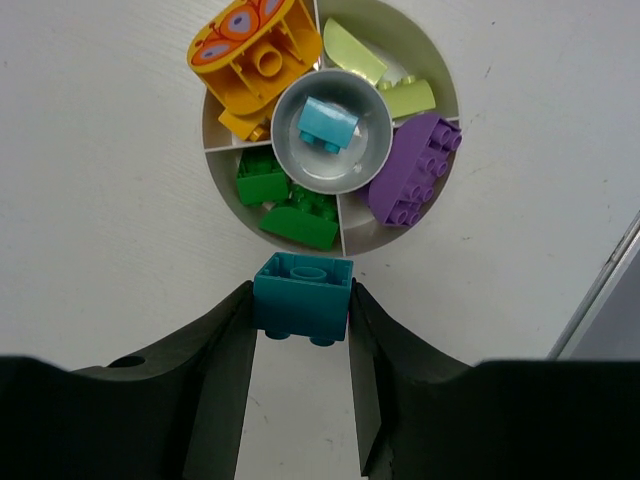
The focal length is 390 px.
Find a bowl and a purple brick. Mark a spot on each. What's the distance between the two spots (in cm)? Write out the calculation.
Bowl: at (325, 172), depth: about 23.2 cm
Purple brick: at (425, 140), depth: about 20.0 cm
Offset across the image: about 5.2 cm
Depth offset = 23.2 - 20.0 = 3.2 cm
Total distance = sqrt(offset across the image^2 + depth offset^2) = sqrt(5.2^2 + 3.2^2) = 6.1 cm
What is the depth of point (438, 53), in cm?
21.3
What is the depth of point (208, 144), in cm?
22.4
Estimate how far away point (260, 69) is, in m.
0.19
